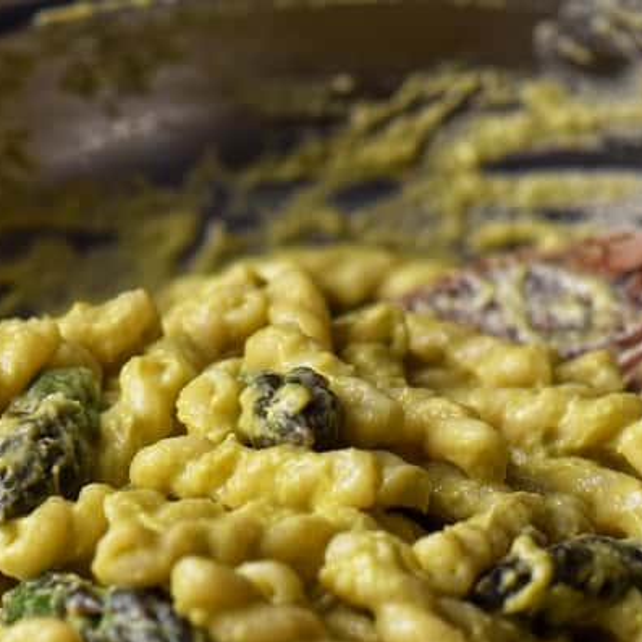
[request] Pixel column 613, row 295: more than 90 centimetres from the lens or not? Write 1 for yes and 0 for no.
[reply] 0
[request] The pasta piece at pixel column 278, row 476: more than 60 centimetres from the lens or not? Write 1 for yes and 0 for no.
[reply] 0
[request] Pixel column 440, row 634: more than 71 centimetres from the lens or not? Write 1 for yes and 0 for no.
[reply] 0
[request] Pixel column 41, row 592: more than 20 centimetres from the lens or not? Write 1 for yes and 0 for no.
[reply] 1
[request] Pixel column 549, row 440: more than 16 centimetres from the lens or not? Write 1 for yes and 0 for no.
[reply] 1
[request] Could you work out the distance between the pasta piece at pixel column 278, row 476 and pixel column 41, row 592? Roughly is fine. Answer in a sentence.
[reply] As the crow flies, the pasta piece at pixel column 278, row 476 to pixel column 41, row 592 is 4 centimetres.
